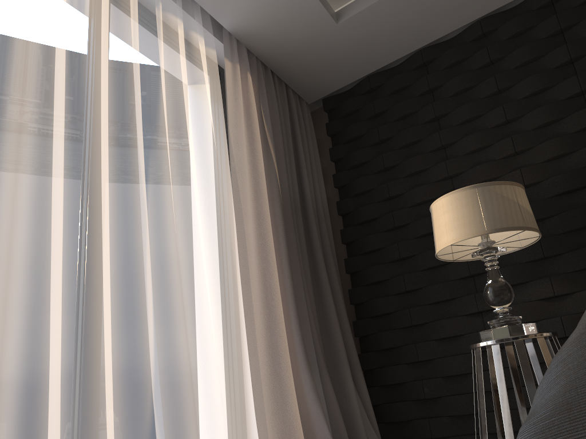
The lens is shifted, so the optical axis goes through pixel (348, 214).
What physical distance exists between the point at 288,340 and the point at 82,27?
163 cm

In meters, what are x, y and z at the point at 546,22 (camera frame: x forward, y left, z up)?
(2.81, -1.11, 1.08)

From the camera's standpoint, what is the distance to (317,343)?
267cm

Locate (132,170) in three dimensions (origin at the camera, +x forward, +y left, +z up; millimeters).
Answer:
(1913, 820, 169)

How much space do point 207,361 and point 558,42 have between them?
2.44m

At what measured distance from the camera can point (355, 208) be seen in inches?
130

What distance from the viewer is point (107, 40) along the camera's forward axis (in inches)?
76.8

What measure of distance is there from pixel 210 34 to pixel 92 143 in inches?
48.8

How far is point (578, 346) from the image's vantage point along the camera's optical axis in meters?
0.53

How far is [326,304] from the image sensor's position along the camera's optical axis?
289 centimetres

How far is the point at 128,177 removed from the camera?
1904mm

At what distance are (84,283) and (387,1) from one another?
213cm

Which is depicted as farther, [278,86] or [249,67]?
[278,86]

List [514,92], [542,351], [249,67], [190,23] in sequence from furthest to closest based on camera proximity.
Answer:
[249,67], [514,92], [190,23], [542,351]

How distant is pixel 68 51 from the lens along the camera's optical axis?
187 centimetres

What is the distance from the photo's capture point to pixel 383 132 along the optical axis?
3.27 meters

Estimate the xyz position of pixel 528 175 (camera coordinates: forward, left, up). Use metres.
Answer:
(2.68, -0.96, 0.21)

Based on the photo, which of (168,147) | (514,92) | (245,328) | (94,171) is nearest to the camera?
(94,171)

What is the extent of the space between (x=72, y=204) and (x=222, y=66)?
1.72m

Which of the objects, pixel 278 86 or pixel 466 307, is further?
pixel 278 86

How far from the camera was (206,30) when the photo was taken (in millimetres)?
2734

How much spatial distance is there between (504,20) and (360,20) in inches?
33.7

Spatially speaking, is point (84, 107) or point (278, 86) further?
point (278, 86)
